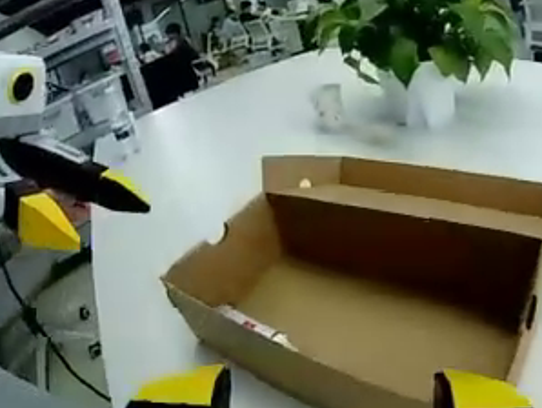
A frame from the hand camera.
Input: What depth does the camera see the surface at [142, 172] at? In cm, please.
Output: Around 89.9 cm
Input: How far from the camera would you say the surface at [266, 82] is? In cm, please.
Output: Around 138.9 cm
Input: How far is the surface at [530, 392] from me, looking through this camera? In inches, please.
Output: Around 8.5 in
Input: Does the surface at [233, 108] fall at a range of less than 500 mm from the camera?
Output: No
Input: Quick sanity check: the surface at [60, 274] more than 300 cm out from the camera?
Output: No
